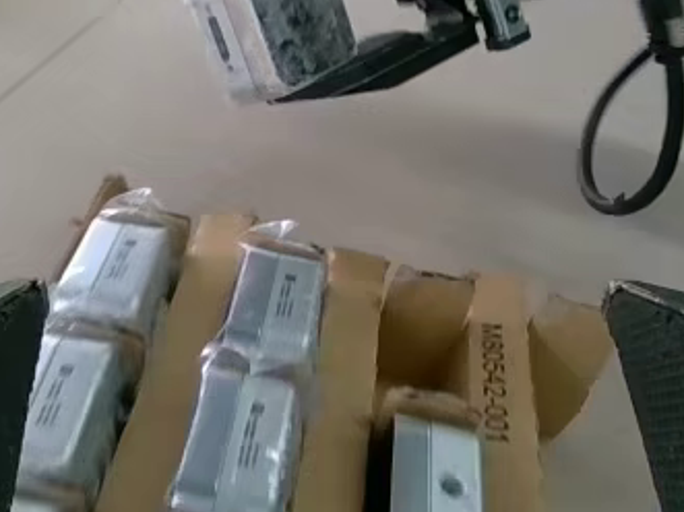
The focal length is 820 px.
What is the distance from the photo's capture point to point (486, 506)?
20.5cm

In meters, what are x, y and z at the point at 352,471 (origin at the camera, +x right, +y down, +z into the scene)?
(0.002, 0.053, 0.202)

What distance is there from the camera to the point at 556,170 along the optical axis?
37.6cm

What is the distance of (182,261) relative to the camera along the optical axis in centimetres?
23.9

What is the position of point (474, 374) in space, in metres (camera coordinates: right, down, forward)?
(0.037, 0.033, 0.235)

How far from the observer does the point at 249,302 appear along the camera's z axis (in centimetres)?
21.7

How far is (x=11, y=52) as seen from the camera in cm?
36.5

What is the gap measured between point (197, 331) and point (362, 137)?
0.555 ft

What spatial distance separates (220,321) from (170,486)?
0.193 feet

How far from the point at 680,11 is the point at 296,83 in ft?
0.393

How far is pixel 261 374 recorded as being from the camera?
200 millimetres

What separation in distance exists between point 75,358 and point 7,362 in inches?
4.28

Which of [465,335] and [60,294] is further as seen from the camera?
[465,335]

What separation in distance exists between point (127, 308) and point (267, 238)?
0.049 m

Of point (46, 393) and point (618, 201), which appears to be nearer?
point (46, 393)

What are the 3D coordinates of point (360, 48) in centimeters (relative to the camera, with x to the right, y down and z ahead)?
(0.6, -6.7, 26.5)

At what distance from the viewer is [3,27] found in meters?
0.380

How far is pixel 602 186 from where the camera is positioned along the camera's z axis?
375 millimetres

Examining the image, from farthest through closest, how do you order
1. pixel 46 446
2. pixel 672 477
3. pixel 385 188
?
pixel 385 188 → pixel 46 446 → pixel 672 477

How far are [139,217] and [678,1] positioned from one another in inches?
6.92

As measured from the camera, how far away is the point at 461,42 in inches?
10.51

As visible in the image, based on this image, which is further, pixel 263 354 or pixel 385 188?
pixel 385 188

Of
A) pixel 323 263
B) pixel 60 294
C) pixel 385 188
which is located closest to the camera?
pixel 60 294
